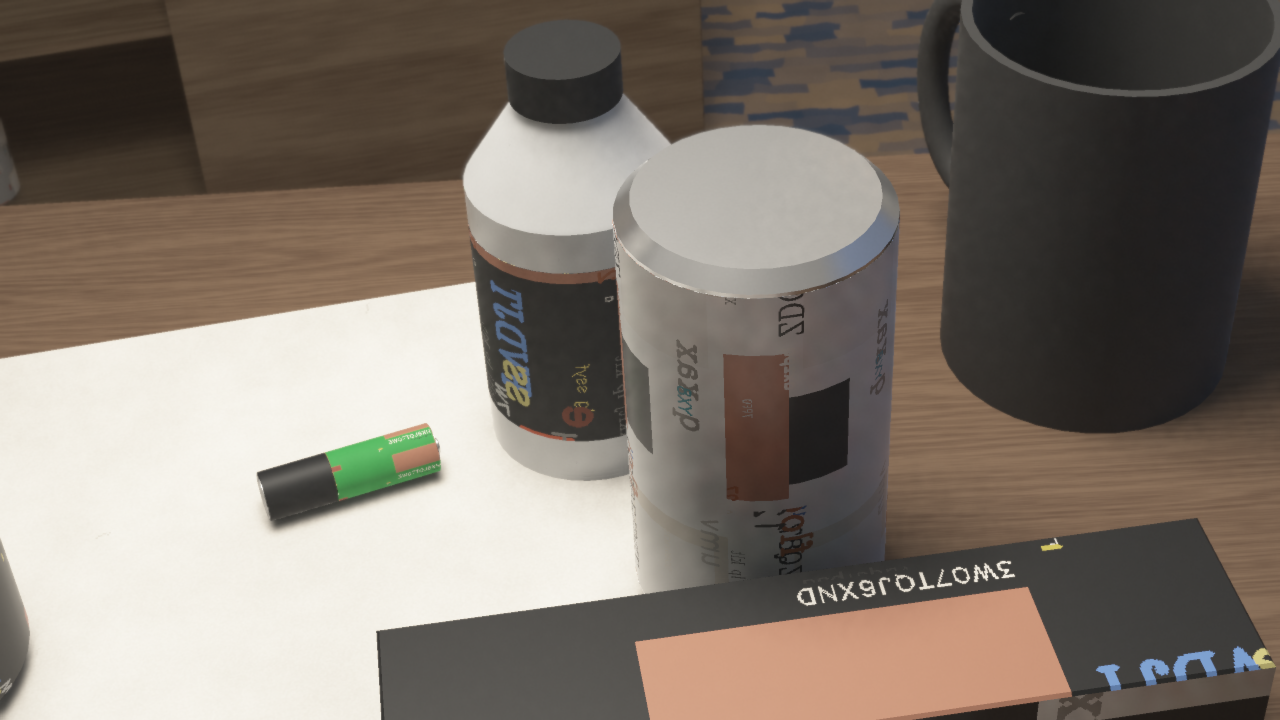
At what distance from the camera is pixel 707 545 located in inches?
19.04

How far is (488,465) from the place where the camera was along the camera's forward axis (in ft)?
1.866

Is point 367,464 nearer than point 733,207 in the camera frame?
No

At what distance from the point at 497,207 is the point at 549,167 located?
0.018m

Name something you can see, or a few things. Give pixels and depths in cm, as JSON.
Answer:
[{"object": "mug", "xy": [1096, 197], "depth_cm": 51.9}, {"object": "bottle", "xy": [556, 249], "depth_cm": 51.1}]

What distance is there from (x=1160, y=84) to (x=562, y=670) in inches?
10.36

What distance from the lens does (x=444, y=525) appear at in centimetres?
55.0

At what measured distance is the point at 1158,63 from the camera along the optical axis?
580 mm

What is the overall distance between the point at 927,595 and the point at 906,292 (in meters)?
0.177

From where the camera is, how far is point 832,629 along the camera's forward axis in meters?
0.459

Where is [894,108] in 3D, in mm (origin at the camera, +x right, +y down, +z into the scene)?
(240, -237, 1872)

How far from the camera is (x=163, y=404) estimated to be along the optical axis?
23.49 inches

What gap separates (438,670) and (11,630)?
0.122m

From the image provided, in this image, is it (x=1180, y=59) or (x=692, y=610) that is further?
(x=1180, y=59)

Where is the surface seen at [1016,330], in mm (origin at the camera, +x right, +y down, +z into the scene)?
(106, -8, 558)

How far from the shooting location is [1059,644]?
1.485 ft

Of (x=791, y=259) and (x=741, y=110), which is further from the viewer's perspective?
(x=741, y=110)

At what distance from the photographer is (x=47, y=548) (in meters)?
0.550
